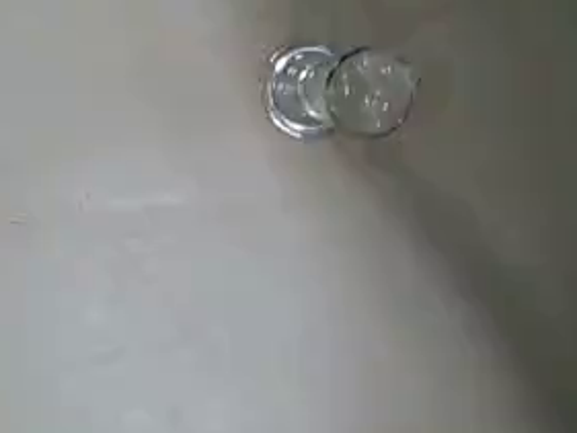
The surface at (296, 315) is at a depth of 532 mm.
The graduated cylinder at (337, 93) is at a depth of 512 mm.
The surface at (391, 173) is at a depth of 522 mm.
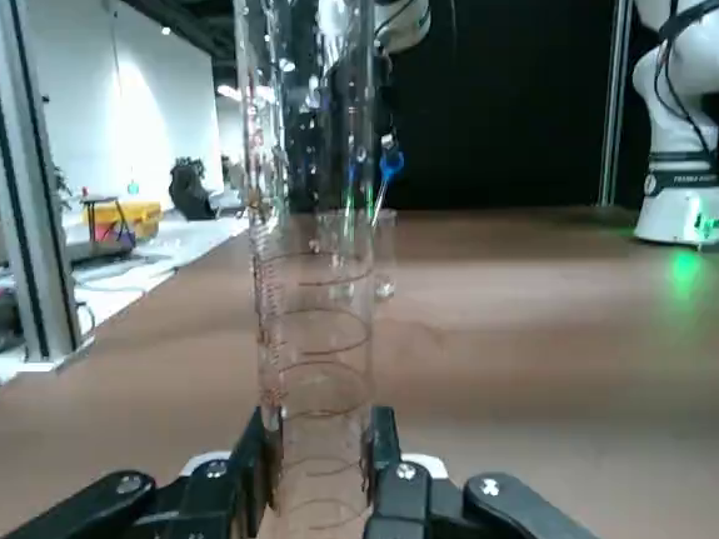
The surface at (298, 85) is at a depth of 109 mm.
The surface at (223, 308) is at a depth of 686 mm.
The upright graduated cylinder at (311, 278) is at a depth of 119 mm.
